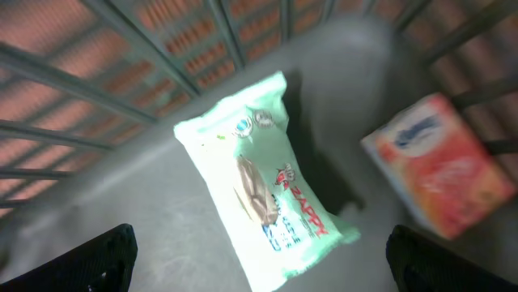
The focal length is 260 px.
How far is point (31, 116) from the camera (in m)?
0.112
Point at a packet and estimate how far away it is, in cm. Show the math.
Position in the image: (285, 234)
Opposite edges: (225, 98), (309, 266)
Span in the image = √((309 − 225)² + (266 − 98)²) = 188 px
Real span ≈ 11.1 cm
Distance from the camera = focal length × real span ÷ span in the image = 260 × 11.1 ÷ 188 = 15.4 cm
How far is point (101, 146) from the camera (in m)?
0.170
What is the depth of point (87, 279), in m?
0.070
